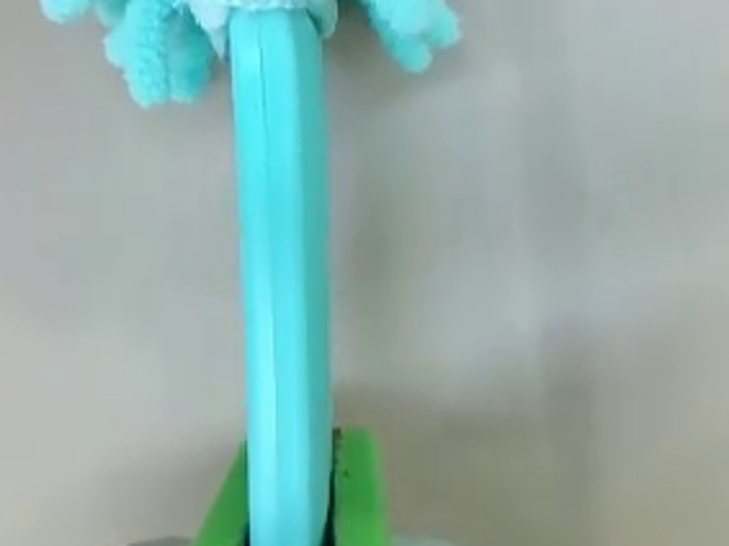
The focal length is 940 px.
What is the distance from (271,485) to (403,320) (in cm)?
7.9

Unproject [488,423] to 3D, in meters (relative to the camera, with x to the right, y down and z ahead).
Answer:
(0.026, 0.031, 0.190)

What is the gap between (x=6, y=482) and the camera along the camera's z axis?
0.704 feet

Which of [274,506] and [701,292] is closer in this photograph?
[274,506]

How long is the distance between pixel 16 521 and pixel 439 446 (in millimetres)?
105

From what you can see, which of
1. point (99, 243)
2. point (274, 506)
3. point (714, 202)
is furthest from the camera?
point (99, 243)

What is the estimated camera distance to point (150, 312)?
20.4cm

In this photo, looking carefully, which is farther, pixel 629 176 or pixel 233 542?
pixel 629 176

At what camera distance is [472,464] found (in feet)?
0.625

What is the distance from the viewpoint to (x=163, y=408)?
205mm

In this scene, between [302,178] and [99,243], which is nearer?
[302,178]

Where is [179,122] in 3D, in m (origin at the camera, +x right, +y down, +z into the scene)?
(-0.040, -0.033, 0.201)

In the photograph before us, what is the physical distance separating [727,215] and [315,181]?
9.6 cm

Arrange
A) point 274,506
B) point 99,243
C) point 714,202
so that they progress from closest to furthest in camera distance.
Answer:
1. point 274,506
2. point 714,202
3. point 99,243

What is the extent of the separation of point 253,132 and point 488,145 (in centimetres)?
7.7

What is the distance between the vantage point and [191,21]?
13.8 centimetres

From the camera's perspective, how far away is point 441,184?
18.9 centimetres

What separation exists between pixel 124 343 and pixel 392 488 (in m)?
0.067

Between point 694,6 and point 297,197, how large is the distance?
0.337ft

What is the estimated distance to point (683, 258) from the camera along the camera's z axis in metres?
0.179

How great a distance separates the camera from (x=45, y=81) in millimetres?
207

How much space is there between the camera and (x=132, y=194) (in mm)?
204

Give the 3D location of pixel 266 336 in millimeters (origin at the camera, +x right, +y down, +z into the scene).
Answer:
(-12, 8, 120)
